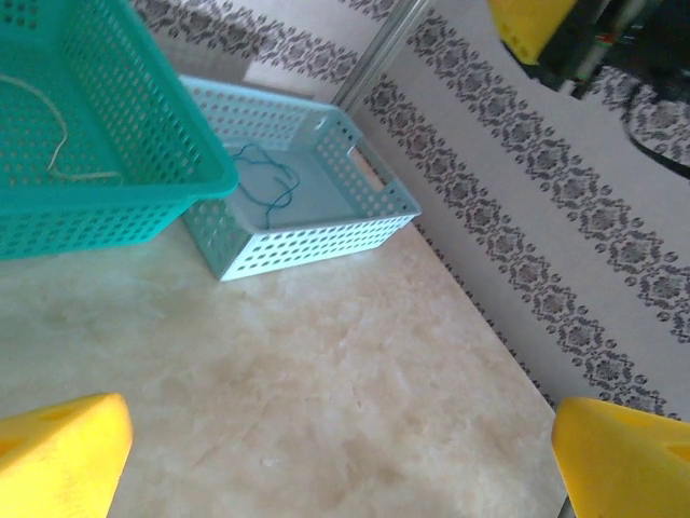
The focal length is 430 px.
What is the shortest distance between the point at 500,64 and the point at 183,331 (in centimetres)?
62.0

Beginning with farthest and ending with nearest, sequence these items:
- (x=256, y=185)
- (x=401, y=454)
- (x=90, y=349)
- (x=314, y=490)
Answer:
(x=256, y=185) → (x=401, y=454) → (x=314, y=490) → (x=90, y=349)

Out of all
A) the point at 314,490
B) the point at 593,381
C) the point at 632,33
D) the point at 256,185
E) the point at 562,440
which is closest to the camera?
the point at 562,440

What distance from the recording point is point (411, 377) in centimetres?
47.4

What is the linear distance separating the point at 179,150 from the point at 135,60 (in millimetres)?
109

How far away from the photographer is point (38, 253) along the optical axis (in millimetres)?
306

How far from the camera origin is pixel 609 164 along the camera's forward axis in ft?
1.928

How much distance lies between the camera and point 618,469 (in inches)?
2.92

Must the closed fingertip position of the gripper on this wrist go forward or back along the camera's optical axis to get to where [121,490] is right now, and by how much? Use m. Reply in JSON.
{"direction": "forward", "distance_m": 0.164}

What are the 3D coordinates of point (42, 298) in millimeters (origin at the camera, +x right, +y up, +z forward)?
(-211, -26, 300)

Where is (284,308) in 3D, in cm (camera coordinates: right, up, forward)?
(-5.4, -4.6, 42.9)

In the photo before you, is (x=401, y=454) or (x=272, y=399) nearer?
(x=272, y=399)

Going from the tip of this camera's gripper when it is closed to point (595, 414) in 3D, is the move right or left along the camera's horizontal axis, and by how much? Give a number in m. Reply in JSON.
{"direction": "right", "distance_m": 0.049}

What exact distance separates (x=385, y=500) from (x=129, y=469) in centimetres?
20.8

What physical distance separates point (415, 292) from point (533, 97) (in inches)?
13.89

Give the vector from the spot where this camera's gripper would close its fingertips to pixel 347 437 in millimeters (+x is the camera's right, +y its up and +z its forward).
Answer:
(8, -121, 283)

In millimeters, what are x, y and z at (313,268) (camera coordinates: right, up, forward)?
(-28, -6, 493)

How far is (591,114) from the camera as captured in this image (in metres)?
0.595

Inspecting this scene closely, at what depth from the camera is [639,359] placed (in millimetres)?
593

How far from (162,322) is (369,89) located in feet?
2.126

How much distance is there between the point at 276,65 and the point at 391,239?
35.1cm

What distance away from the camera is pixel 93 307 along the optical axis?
1.040 ft

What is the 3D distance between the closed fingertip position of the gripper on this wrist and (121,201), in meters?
0.225

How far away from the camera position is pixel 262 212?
1.632 feet

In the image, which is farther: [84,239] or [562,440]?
[84,239]

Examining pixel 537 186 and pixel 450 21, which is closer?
pixel 537 186

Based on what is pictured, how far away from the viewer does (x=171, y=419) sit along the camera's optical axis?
0.301m
